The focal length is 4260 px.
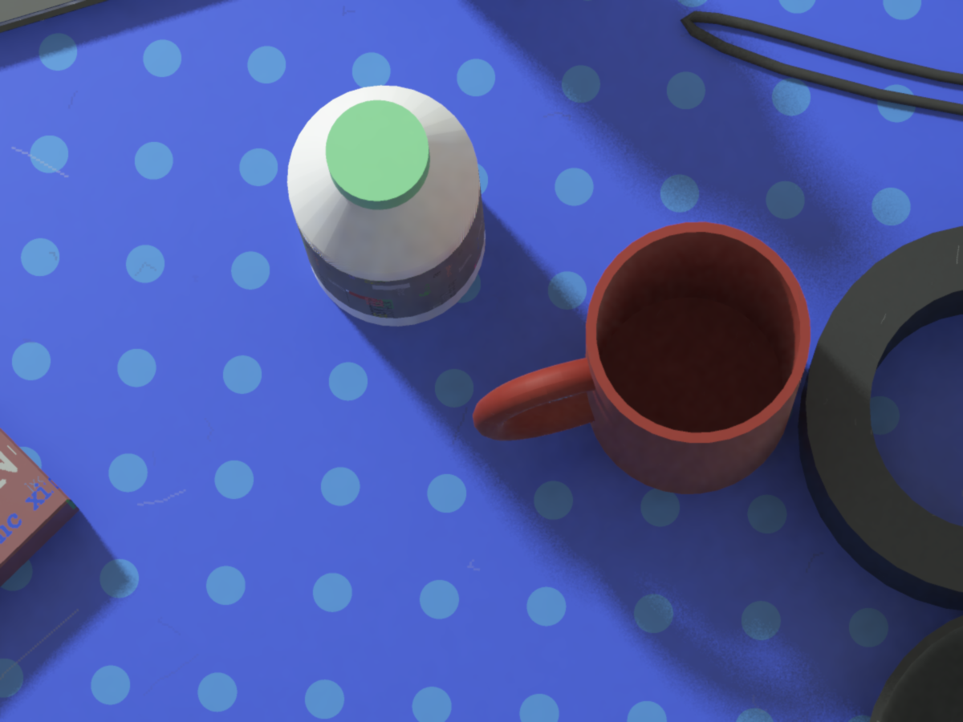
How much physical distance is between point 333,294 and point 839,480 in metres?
0.172

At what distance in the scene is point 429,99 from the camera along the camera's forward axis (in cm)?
127.7

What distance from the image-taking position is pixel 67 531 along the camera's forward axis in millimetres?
1352

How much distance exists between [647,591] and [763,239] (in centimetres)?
11.9

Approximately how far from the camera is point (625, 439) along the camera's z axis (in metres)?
1.284

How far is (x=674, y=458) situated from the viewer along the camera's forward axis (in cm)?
127.6

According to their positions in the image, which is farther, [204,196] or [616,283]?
[204,196]

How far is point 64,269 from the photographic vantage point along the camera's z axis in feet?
4.482

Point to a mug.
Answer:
(675, 362)

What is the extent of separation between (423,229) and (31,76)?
181 millimetres

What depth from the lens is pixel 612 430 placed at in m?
1.291

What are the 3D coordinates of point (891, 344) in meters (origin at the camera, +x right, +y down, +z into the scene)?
(0.129, -0.005, 1.337)

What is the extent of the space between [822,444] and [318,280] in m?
0.172

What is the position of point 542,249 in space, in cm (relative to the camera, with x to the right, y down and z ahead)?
(1.9, -3.6, 136.4)

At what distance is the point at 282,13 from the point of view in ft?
4.522

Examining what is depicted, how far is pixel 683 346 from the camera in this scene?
1.353m
